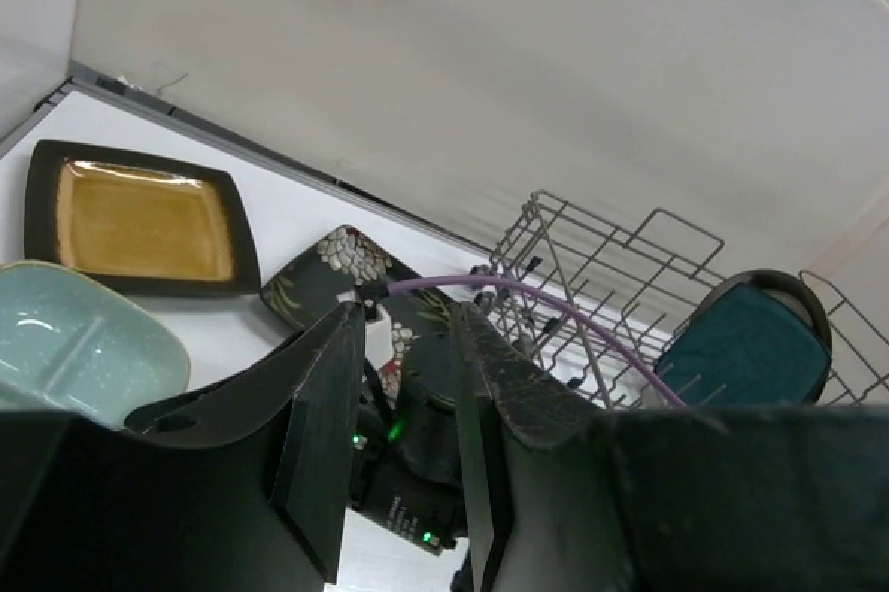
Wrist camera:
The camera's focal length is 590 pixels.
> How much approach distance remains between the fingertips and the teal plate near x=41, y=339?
0.087 m
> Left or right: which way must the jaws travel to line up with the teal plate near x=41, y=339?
left
